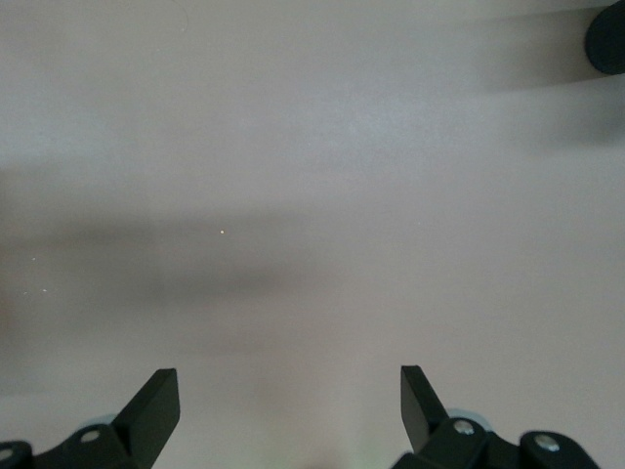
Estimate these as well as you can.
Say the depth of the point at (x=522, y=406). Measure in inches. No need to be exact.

Around 26 in.

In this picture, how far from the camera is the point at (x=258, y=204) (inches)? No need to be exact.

Around 23 in.

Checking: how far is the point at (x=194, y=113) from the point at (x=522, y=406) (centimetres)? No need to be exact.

Around 73 cm.

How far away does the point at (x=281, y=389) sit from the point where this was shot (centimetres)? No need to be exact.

Around 64 cm.

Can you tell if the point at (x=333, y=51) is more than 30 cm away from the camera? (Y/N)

Y.

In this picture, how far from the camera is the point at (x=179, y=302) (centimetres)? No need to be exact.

Around 62 cm.

